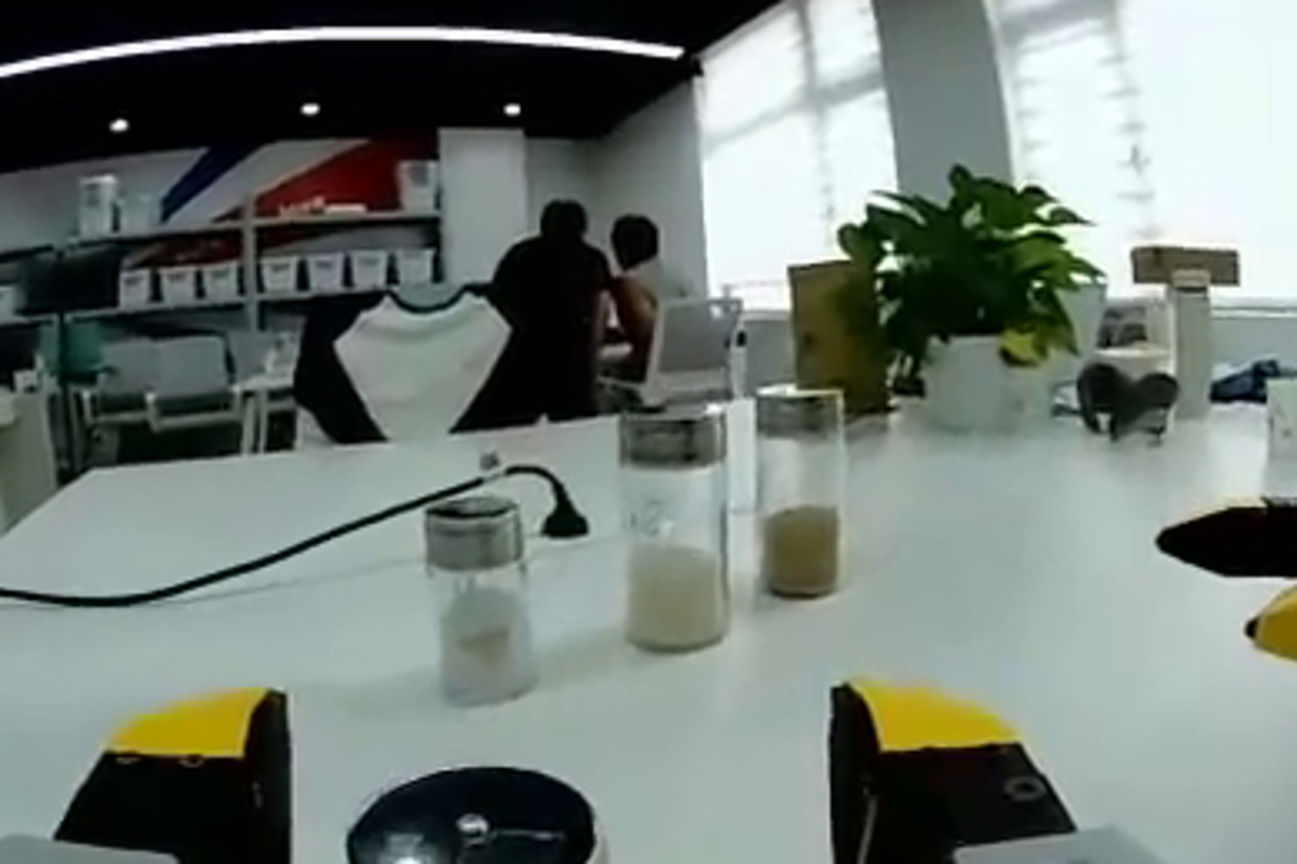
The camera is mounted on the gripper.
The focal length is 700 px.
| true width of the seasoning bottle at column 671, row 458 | 4.9 cm |
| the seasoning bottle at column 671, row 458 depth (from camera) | 33.0 cm |
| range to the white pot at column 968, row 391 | 83.0 cm |
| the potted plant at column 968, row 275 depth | 81.6 cm |
